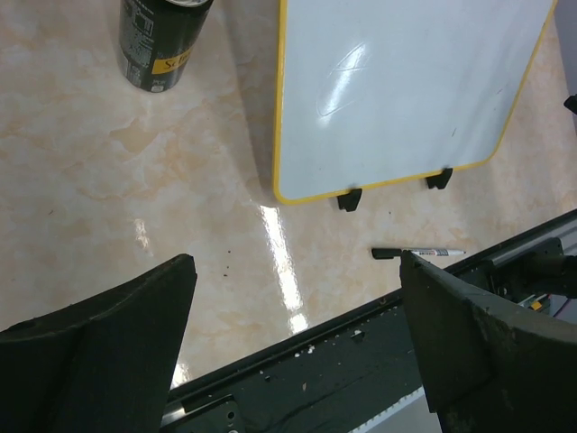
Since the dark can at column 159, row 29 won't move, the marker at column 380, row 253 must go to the left in the image to meet it.
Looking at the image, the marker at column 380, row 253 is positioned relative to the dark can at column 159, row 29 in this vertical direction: down.
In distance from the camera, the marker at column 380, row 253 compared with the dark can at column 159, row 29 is farther.
